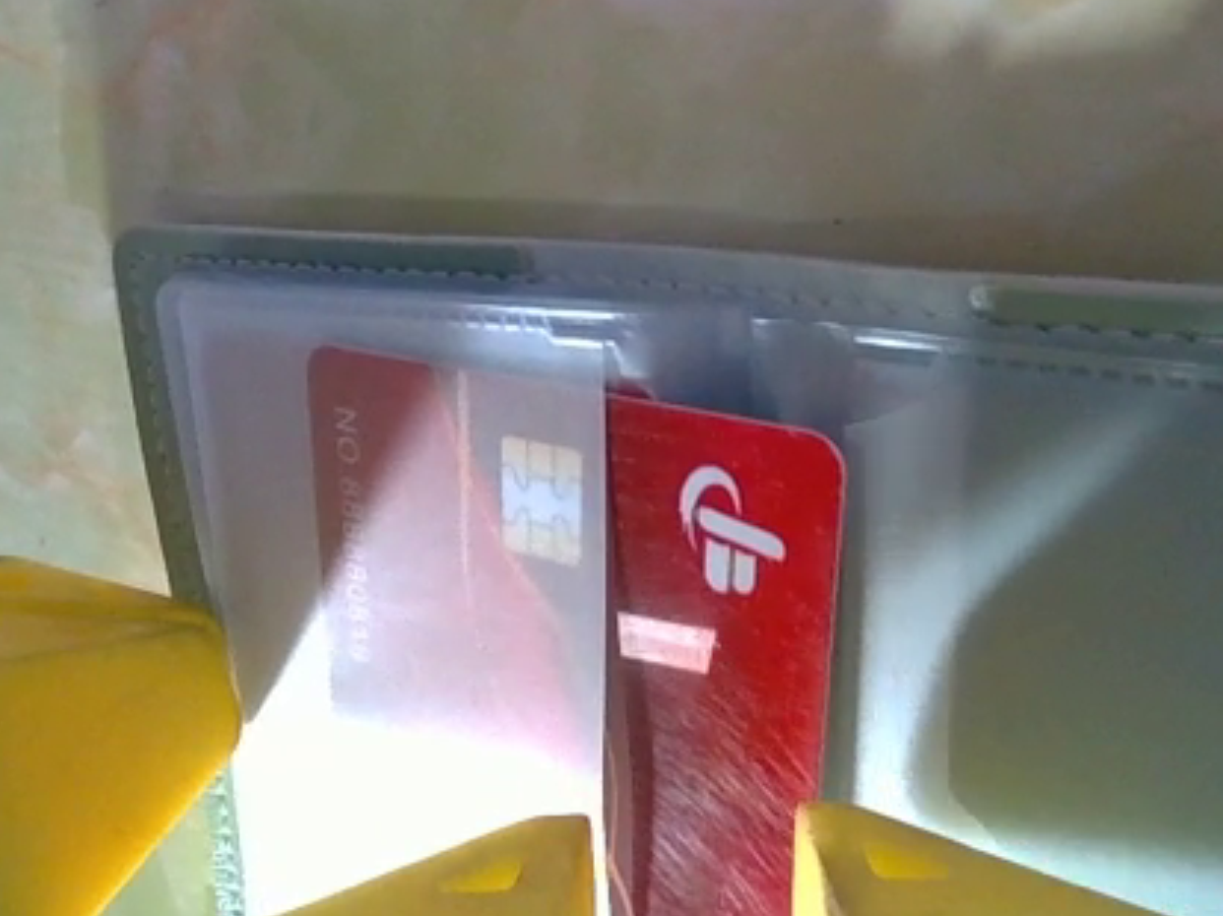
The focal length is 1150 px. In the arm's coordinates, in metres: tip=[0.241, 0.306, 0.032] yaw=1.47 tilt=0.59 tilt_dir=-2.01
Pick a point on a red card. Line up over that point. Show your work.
Red card: at (728, 503)
Going straight down, the gripper lands at: (761, 798)
Gap right in the image ≈ -0.002 m
Gap up in the image ≈ 0.028 m
Image right, in the arm's axes = (cos(yaw), sin(yaw)) = (cos(1.47), sin(1.47)) = (0.101, 0.995)
Image up, in the arm's axes = (-sin(yaw), cos(yaw)) = (-0.995, 0.101)
Move = gap right × image right + gap up × image up = -0.002 × (0.101, 0.995) + 0.028 × (-0.995, 0.101) = (-0.028, 0.001) m
New position = tip + move = (0.241, 0.306) + (-0.028, 0.001) = (0.213, 0.307) m
Distance to move = √((-0.028)² + 0.001²) = 0.028 m
Lined up before the move (within 0.02 m)? 0.028 ≥ 0.02, so no
